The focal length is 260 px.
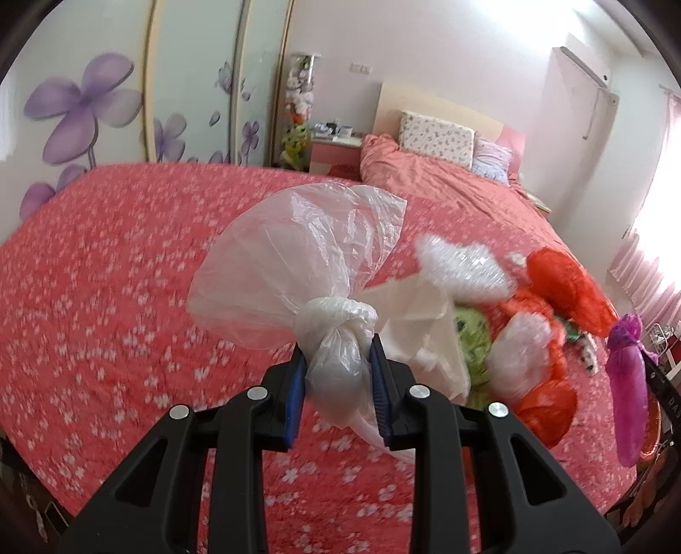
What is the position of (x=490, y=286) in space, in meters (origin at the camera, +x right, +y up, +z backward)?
(0.167, -0.008, -0.257)

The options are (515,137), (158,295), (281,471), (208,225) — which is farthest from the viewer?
(515,137)

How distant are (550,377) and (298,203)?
0.237 meters

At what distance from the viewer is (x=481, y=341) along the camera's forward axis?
0.689ft

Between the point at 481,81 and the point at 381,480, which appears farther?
the point at 481,81

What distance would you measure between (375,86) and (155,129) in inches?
72.57

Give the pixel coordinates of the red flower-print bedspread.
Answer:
(107, 298)

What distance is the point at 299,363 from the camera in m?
0.095

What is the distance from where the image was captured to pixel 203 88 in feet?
3.027

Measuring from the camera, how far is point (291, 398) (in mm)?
74

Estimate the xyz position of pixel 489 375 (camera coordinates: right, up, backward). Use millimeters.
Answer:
(121, -78, -176)

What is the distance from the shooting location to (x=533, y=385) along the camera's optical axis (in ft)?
0.527

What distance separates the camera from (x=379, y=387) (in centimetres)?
8.1

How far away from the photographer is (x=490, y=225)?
469 millimetres

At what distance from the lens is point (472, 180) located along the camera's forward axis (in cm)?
171.3

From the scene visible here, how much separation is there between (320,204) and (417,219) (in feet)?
1.016

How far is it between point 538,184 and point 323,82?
8.087 feet

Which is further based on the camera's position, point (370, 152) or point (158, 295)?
point (370, 152)

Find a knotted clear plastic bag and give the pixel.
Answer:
(298,264)
